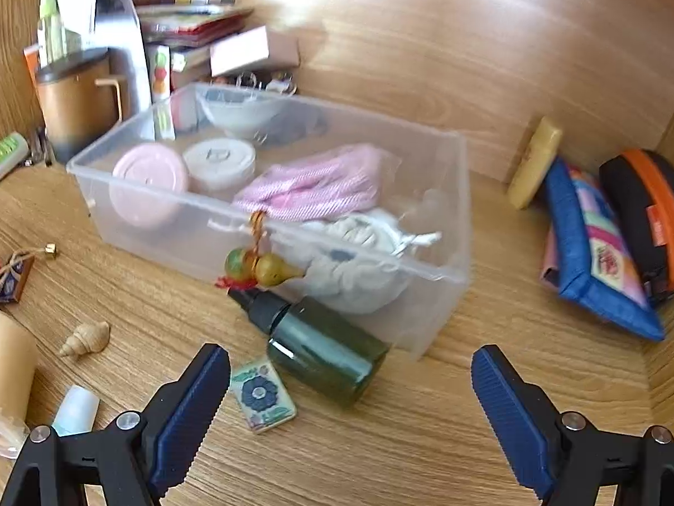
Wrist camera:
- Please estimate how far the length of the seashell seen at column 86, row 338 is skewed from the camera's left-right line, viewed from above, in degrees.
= 51
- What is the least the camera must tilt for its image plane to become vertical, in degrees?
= 45
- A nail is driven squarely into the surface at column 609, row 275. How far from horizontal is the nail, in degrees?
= 65
